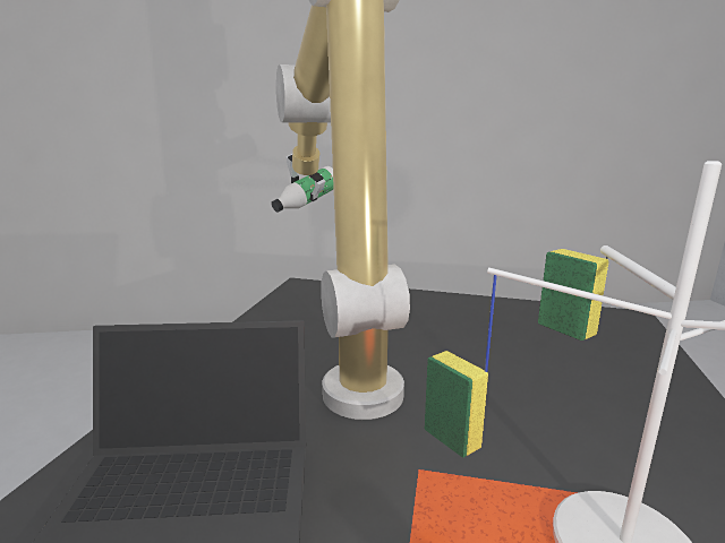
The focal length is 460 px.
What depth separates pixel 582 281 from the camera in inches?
22.52

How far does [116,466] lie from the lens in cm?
63.5

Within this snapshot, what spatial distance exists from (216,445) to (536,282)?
0.50m

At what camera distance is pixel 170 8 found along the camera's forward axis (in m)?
2.17

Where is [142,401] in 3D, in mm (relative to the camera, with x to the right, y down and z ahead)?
(-316, 186, 664)

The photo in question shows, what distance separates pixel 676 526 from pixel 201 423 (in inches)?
24.43

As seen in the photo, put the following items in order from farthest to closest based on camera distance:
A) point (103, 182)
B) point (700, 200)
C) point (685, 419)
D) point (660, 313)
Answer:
1. point (103, 182)
2. point (685, 419)
3. point (660, 313)
4. point (700, 200)

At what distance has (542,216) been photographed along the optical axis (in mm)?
2734

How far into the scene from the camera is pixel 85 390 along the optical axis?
200.7cm

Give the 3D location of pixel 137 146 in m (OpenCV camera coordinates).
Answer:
(-1.133, -0.631, 2.331)

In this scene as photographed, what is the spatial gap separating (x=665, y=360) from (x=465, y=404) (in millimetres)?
206

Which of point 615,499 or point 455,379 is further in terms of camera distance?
point 615,499

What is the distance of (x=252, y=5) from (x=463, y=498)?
2339mm

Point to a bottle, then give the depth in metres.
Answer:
[303, 191], 1.111 metres

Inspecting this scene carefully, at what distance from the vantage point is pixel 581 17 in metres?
2.42

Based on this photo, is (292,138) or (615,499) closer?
(615,499)

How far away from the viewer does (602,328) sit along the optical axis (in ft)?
3.60

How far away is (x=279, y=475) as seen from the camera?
0.62m

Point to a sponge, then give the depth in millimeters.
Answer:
(455, 402), 527 millimeters
